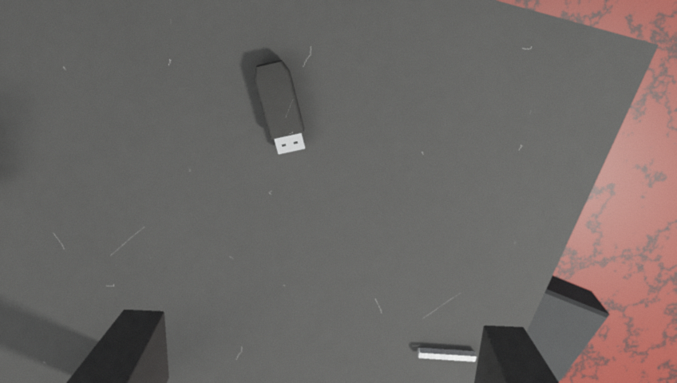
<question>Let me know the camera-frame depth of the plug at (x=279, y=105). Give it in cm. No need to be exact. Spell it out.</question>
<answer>Twenty-eight centimetres.</answer>
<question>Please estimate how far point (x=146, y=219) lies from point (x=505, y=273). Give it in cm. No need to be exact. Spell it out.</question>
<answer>Twenty-one centimetres.</answer>
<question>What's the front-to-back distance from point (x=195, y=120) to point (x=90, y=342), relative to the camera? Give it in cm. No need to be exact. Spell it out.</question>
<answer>Five centimetres.</answer>
